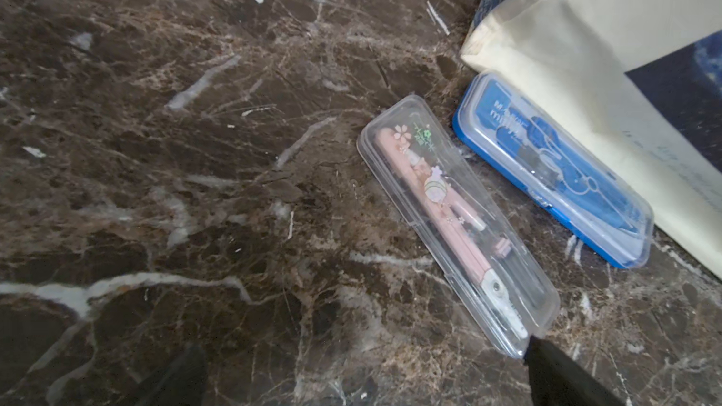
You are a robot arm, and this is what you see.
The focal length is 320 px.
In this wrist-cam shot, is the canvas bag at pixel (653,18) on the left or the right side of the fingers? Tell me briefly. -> Easy: right.
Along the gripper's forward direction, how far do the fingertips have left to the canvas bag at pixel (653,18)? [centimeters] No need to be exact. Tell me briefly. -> Roughly 10 centimetres ahead of the tips.
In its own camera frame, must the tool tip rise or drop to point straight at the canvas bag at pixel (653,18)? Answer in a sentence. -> It has to go up to point at the canvas bag at pixel (653,18).
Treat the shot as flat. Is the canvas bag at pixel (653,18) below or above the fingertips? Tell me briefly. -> The canvas bag at pixel (653,18) appears above the fingertips in the shot.
